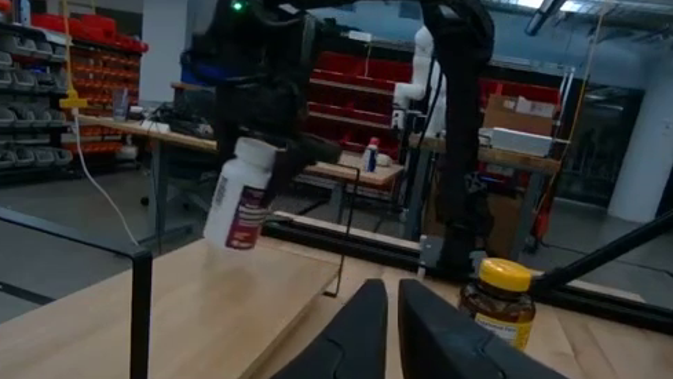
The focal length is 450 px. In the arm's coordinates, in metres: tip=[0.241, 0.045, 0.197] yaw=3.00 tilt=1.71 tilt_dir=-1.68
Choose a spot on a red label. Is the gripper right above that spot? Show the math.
Red label: pixel (247, 197)
Going straight down, the gripper lands: below the picture
Error right in the picture: about -0.130 m
Error up in the picture: about 0.405 m
Picture right, in the arm's axes = (cos(yaw), sin(yaw)) = (cos(3.00), sin(3.00)) = (-0.990, 0.141)
Picture up, in the arm's axes = (-sin(yaw), cos(yaw)) = (-0.141, -0.990)
Move = error right * picture right + error up * picture up = -0.130 * (-0.990, 0.141) + 0.405 * (-0.141, -0.990) = (0.072, -0.419) m
Goal = tip + move = (0.241, 0.045) + (0.072, -0.419) = (0.313, -0.374) m
Length of the move = sqrt(0.072^2 + (-0.419)^2) = 0.425 m
Lined up (within 0.02 m)? 0.425 >= 0.02, so no
